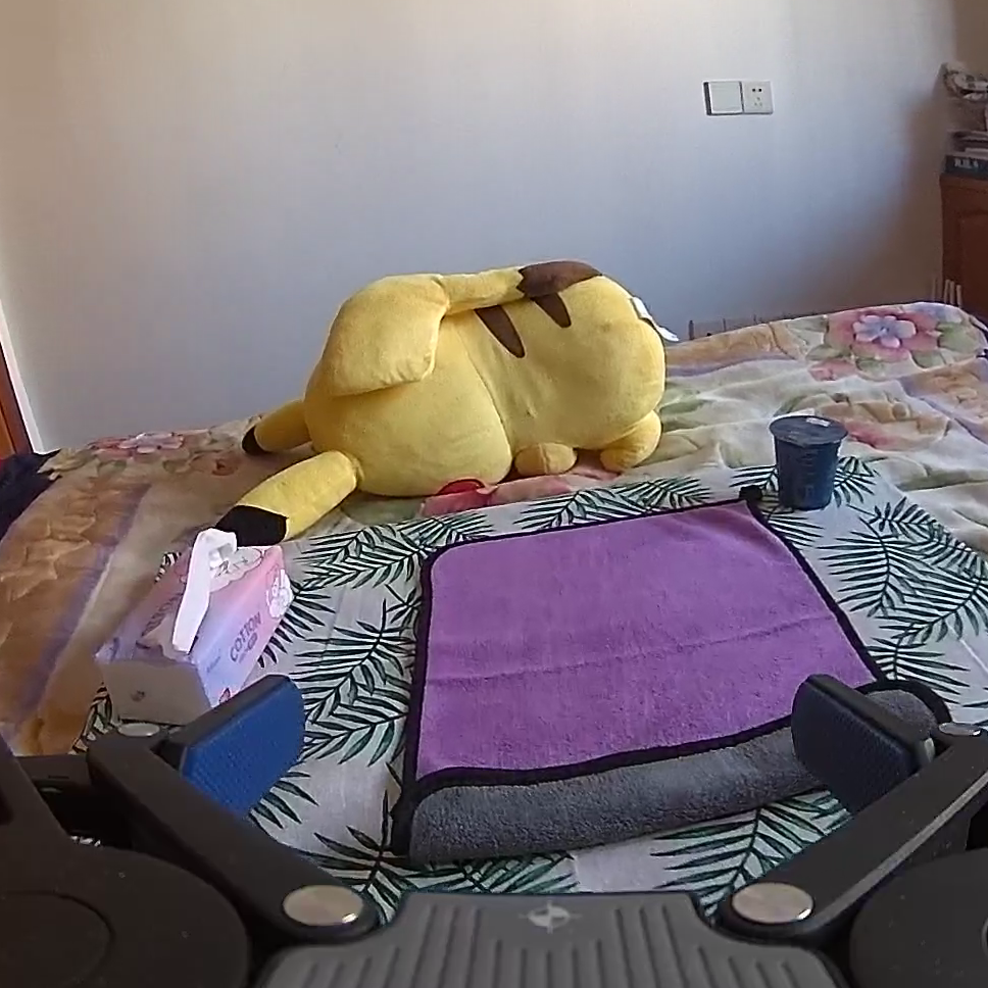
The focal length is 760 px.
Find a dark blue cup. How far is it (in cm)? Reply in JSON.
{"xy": [807, 460], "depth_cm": 60.0}
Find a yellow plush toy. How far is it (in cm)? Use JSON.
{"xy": [486, 382], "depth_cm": 74.6}
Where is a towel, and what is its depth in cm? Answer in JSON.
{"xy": [619, 637], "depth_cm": 48.5}
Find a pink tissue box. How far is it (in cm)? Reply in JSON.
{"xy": [210, 627], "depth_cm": 44.6}
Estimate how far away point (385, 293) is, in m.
0.719
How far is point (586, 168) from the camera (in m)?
1.601
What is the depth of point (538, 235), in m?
1.655
